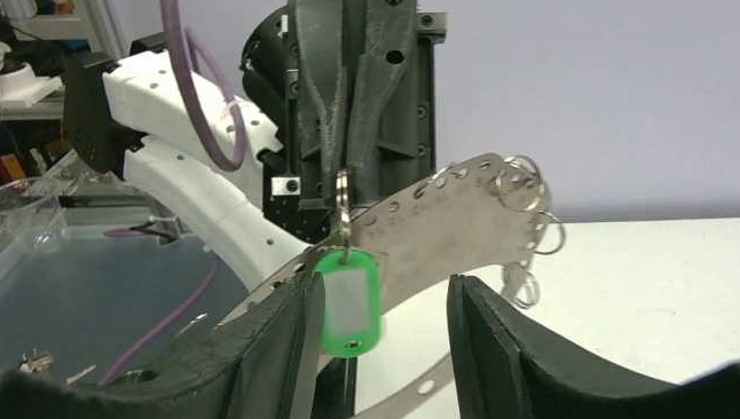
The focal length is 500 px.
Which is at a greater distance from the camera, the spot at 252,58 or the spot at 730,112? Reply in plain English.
My answer is the spot at 730,112.

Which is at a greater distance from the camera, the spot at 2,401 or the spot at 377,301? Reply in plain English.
My answer is the spot at 377,301.

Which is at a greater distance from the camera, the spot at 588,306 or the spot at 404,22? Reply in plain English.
My answer is the spot at 588,306.

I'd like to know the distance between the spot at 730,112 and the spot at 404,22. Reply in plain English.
0.669 meters or so.

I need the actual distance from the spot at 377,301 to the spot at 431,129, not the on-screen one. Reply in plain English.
The distance is about 0.110 meters.

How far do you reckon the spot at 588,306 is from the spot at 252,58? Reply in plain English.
About 0.506 meters, straight-line.

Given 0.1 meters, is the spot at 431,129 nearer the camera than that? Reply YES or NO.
NO

